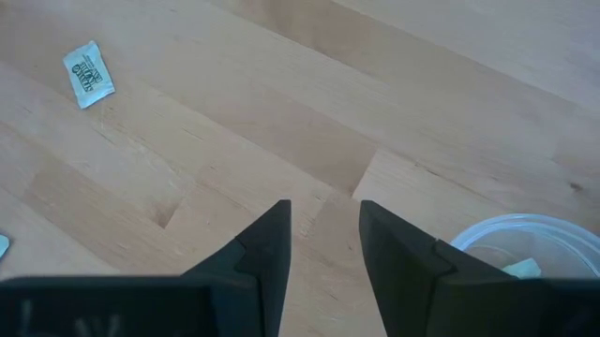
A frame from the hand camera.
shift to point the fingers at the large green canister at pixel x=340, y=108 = No large green canister in view.
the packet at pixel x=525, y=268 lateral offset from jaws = 14 cm to the right.
